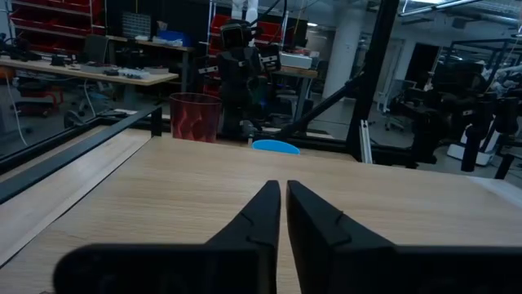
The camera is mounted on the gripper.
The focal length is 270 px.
To tow the red cup at (194, 107) farther from the plank at (31, 211), which way should the robot drag it, left or right?
A) right B) left
A
After the red cup at (194, 107) and the plank at (31, 211) trade places, the red cup at (194, 107) ends up on which side of where it started in the image, right or left?
A) right B) left
B
